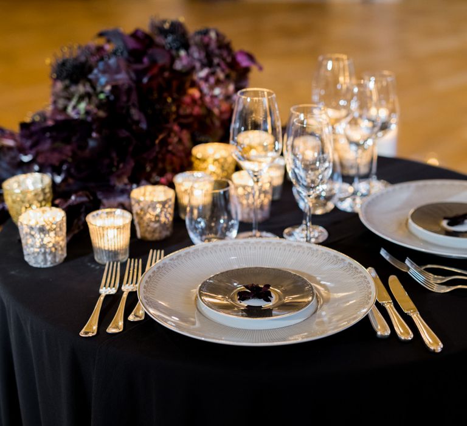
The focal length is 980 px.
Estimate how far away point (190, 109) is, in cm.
175.1
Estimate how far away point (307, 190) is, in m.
1.427
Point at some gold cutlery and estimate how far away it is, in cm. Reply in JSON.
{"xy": [103, 291], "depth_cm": 133.0}
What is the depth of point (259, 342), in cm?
115.6
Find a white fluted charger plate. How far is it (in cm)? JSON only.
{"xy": [278, 253], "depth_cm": 137.2}
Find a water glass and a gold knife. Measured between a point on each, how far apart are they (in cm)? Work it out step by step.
Water glass: pixel (212, 212), depth ≈ 144.6 cm
Gold knife: pixel (414, 314), depth ≈ 125.0 cm
Offset across the image ≈ 29.1 cm
Depth offset = 144.6 - 125.0 = 19.6 cm
Total distance = √(offset across the image² + depth offset²) = √(29.1² + 19.6²) = 35.1 cm
